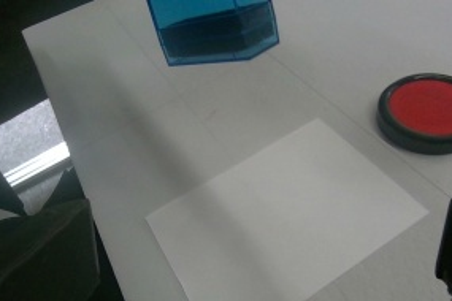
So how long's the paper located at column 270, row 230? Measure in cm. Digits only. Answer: 14.7
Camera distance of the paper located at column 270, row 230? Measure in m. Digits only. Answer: 0.217
